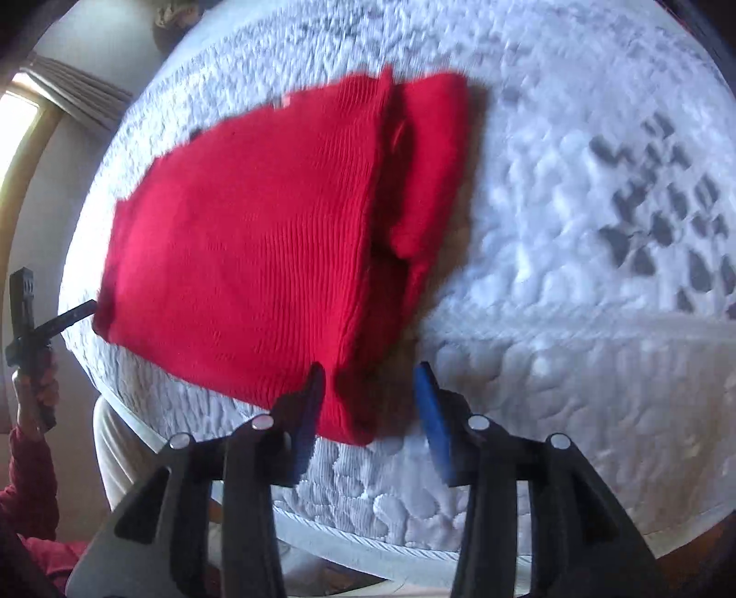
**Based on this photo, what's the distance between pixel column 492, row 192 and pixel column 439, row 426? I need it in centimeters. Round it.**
13 centimeters

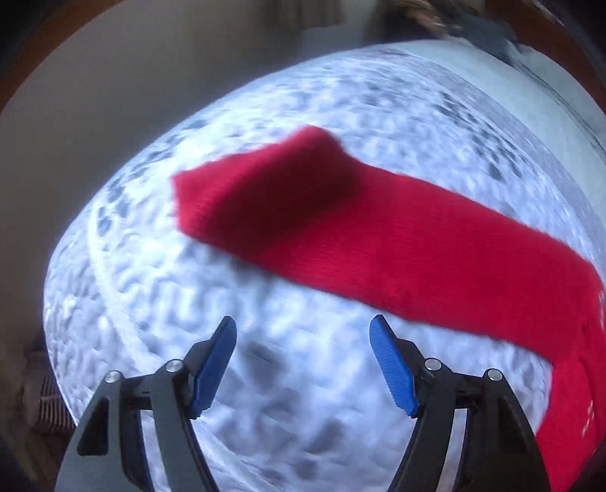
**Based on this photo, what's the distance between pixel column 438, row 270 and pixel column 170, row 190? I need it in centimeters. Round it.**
21 centimeters

